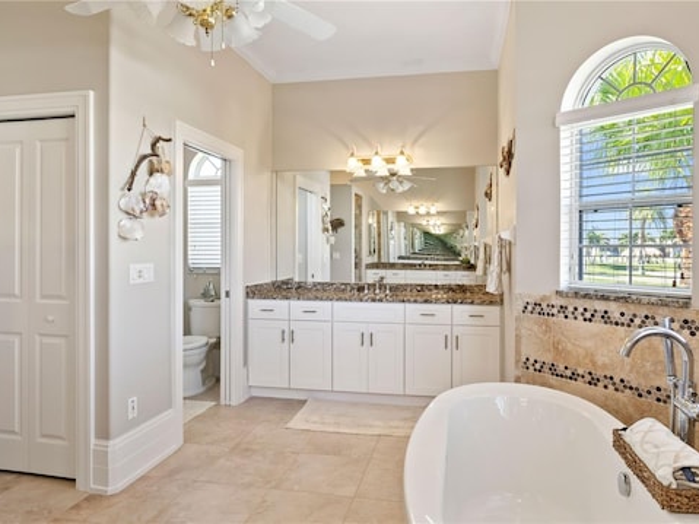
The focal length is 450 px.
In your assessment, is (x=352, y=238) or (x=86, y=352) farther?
(x=352, y=238)

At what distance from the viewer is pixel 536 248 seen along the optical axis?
243 centimetres

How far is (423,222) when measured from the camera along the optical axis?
4.02 meters

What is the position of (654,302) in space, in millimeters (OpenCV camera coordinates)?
(1382, 185, 1963)

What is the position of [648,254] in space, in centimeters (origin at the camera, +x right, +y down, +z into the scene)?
(148, -4, 214)

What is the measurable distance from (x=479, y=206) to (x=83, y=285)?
2.98 metres

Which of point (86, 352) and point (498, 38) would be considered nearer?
point (86, 352)

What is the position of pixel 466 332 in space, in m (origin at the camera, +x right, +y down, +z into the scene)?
(0.91, 0.54, 3.42)

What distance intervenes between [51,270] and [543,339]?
2.67 m

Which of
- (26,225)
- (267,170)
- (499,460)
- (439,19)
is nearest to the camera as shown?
(499,460)

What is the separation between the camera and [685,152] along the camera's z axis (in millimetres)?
1985

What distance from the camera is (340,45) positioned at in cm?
348

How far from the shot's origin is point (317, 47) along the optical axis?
11.6 feet

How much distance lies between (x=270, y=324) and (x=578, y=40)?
9.51 ft

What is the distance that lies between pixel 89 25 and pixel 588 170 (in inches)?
106

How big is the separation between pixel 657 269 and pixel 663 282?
0.22 ft

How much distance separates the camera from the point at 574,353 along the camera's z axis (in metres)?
2.27

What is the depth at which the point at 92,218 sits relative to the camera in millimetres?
2335

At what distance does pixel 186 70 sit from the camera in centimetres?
289

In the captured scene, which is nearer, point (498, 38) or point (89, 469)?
point (89, 469)

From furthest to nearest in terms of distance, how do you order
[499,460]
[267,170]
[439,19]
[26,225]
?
[267,170] → [439,19] → [26,225] → [499,460]

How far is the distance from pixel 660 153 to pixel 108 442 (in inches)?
122

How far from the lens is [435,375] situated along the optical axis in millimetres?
3473
